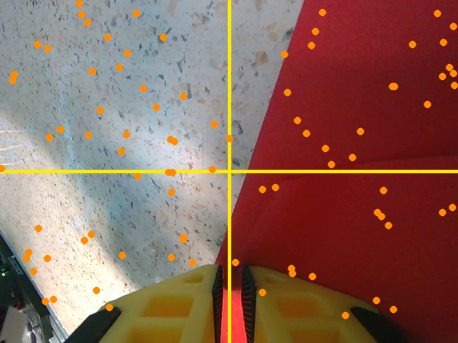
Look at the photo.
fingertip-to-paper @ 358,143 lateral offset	Right: 0.026m
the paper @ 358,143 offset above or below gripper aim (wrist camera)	Up: 0.052m
